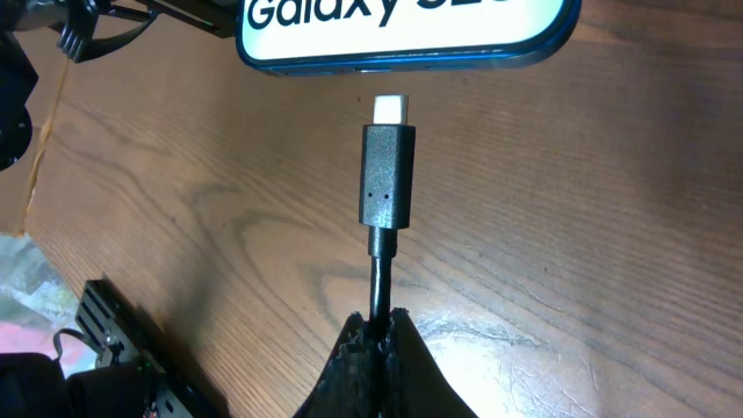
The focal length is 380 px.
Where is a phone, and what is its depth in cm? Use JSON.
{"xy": [303, 36], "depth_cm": 8.1}
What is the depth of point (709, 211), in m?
0.19
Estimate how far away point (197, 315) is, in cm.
39.5
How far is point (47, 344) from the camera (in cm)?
81.2
